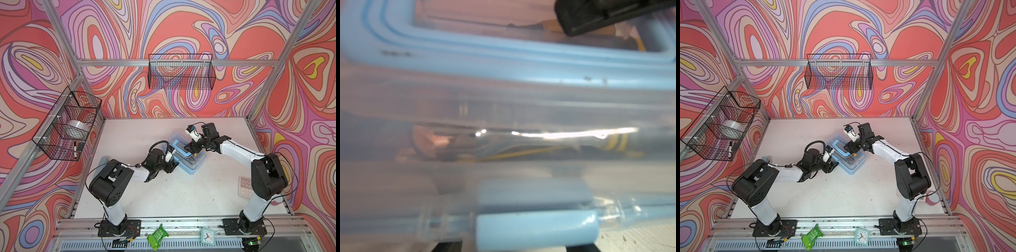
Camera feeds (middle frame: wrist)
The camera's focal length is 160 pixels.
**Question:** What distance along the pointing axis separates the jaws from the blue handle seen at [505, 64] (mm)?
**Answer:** 12 mm.

